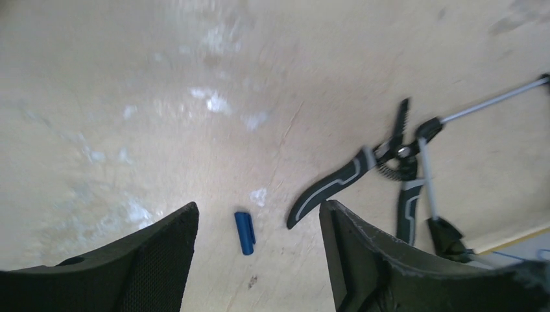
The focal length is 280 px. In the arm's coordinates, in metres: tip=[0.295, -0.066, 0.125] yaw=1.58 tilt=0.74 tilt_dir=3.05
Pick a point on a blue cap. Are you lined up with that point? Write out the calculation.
Blue cap: pixel (243, 218)
Where the gripper would land if lowered vertically: (258, 171)
Error right in the image ~ -0.013 m
Error up in the image ~ -0.042 m
Image right, in the arm's axes = (cos(yaw), sin(yaw)) = (cos(1.58), sin(1.58)) = (-0.009, 1.000)
Image up, in the arm's axes = (-sin(yaw), cos(yaw)) = (-1.000, -0.009)
Move = error right * image right + error up * image up = -0.013 * (-0.009, 1.000) + (-0.042) * (-1.000, -0.009) = (0.042, -0.013) m
Target = tip + move = (0.295, -0.066) + (0.042, -0.013) = (0.337, -0.079) m
Length of the move = sqrt(0.042**2 + (-0.013)**2) = 0.044 m
Lined up (within 0.02 m)? 0.044 >= 0.02, so no
